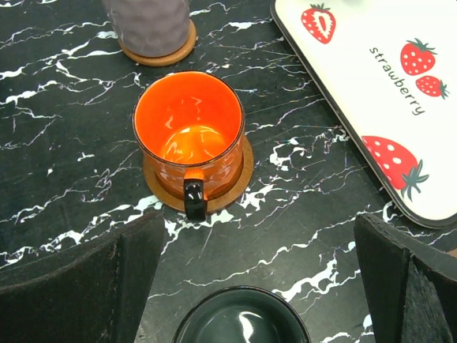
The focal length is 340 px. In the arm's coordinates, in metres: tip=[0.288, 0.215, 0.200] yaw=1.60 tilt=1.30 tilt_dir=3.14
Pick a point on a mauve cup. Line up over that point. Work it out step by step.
Mauve cup: pixel (147, 9)
Spot straight below the gripper: (243, 281)
Error right in the picture ≈ -0.099 m
Error up in the picture ≈ 0.237 m
Picture right, in the arm's axes = (cos(yaw), sin(yaw)) = (cos(1.60), sin(1.60)) = (-0.029, 1.000)
Picture up, in the arm's axes = (-sin(yaw), cos(yaw)) = (-1.000, -0.029)
Move = error right * picture right + error up * picture up = -0.099 * (-0.029, 1.000) + 0.237 * (-1.000, -0.029) = (-0.234, -0.106) m
New position = tip + move = (0.288, 0.215) + (-0.234, -0.106) = (0.054, 0.109) m
Distance to move = sqrt((-0.234)^2 + (-0.106)^2) = 0.257 m
Lined up before the move (within 0.02 m)? 0.257 >= 0.02, so no
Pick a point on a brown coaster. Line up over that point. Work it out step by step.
Brown coaster: pixel (164, 61)
Spot straight below the gripper: (243, 281)
Error right in the picture ≈ -0.096 m
Error up in the picture ≈ 0.240 m
Picture right, in the arm's axes = (cos(yaw), sin(yaw)) = (cos(1.60), sin(1.60)) = (-0.029, 1.000)
Picture up, in the arm's axes = (-sin(yaw), cos(yaw)) = (-1.000, -0.029)
Move = error right * picture right + error up * picture up = -0.096 * (-0.029, 1.000) + 0.240 * (-1.000, -0.029) = (-0.237, -0.103) m
New position = tip + move = (0.288, 0.215) + (-0.237, -0.103) = (0.051, 0.112) m
Distance to move = sqrt((-0.237)^2 + (-0.103)^2) = 0.258 m
Lined up before the move (within 0.02 m)? 0.258 >= 0.02, so no
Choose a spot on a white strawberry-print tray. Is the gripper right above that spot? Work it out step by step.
White strawberry-print tray: pixel (455, 125)
Spot straight below the gripper: (243, 281)
Error right in the picture ≈ 0.248 m
Error up in the picture ≈ 0.180 m
Picture right, in the arm's axes = (cos(yaw), sin(yaw)) = (cos(1.60), sin(1.60)) = (-0.029, 1.000)
Picture up, in the arm's axes = (-sin(yaw), cos(yaw)) = (-1.000, -0.029)
Move = error right * picture right + error up * picture up = 0.248 * (-0.029, 1.000) + 0.180 * (-1.000, -0.029) = (-0.187, 0.243) m
New position = tip + move = (0.288, 0.215) + (-0.187, 0.243) = (0.101, 0.458) m
Distance to move = sqrt((-0.187)^2 + 0.243^2) = 0.307 m
Lined up (within 0.02 m)? 0.307 >= 0.02, so no
